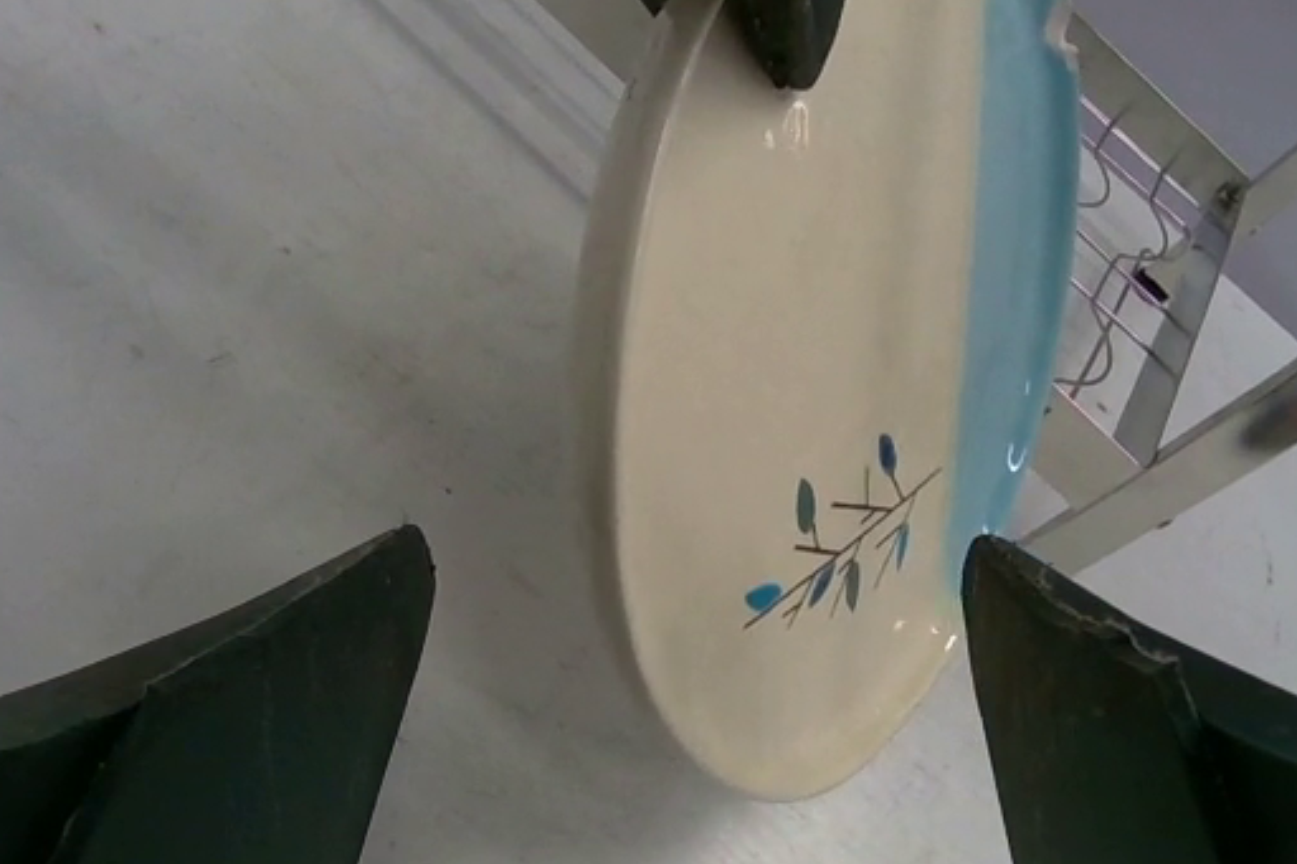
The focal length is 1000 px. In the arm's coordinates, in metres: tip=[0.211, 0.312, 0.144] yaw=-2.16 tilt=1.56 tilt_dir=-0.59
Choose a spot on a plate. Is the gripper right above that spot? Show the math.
Plate: at (824, 269)
Going straight down, the gripper lands at: (652, 601)
Error right in the image ≈ 0.021 m
Error up in the image ≈ 0.066 m
Image right, in the arm's axes = (cos(yaw), sin(yaw)) = (cos(-2.16), sin(-2.16)) = (-0.556, -0.831)
Image up, in the arm's axes = (-sin(yaw), cos(yaw)) = (0.831, -0.556)
Move = error right * image right + error up * image up = 0.021 * (-0.556, -0.831) + 0.066 * (0.831, -0.556) = (0.043, -0.054) m
New position = tip + move = (0.211, 0.312) + (0.043, -0.054) = (0.254, 0.258) m
Length of the move = sqrt(0.043^2 + (-0.054)^2) = 0.069 m
Lined up (within 0.02 m)? 0.069 >= 0.02, so no
